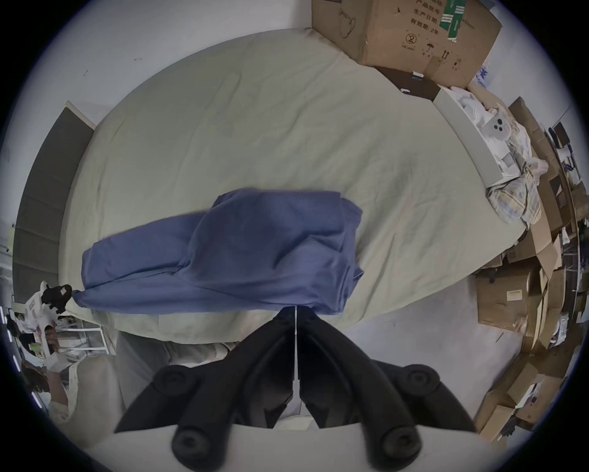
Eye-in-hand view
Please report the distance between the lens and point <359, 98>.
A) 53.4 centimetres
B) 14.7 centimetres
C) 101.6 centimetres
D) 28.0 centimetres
D
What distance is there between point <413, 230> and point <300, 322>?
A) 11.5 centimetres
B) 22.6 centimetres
B
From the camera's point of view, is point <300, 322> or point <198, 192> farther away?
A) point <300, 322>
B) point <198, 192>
B
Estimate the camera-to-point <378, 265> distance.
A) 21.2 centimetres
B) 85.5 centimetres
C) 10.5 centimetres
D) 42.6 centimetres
A
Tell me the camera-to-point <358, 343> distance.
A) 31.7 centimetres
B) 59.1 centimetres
B
